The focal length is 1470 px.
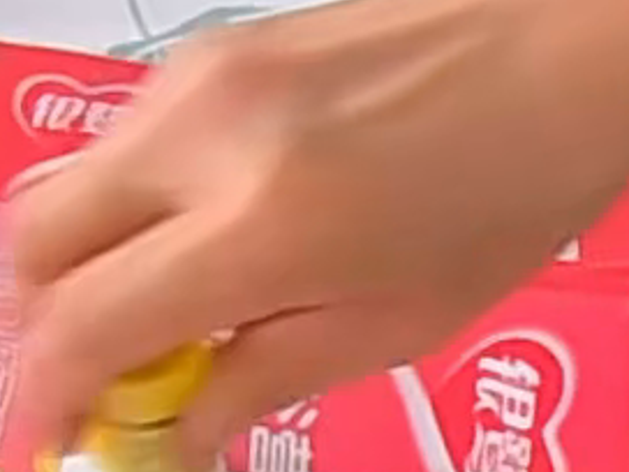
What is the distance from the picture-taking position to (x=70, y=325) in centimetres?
25.1

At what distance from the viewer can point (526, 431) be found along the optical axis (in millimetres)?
388

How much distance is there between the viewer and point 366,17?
26.2cm

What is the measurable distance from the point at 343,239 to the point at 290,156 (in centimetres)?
1.8

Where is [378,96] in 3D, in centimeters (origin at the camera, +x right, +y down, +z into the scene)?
(1.0, -2.3, 24.9)

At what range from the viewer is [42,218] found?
0.268 metres

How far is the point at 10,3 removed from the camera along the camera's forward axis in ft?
1.454

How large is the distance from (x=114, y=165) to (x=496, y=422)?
16.7 cm

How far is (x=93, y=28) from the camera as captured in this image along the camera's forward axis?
44.3cm

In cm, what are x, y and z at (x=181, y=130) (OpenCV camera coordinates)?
(-2.2, -1.8, 24.6)

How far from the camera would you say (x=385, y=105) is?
24.8cm

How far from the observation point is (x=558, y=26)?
258 millimetres

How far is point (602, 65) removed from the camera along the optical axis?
257 millimetres

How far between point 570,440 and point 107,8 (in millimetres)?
187

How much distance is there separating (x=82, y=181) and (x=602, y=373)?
0.184 metres

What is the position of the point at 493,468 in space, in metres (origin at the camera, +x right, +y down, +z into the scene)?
(0.047, 0.061, 0.384)

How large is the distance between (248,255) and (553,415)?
174 mm

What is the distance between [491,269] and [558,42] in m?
0.041
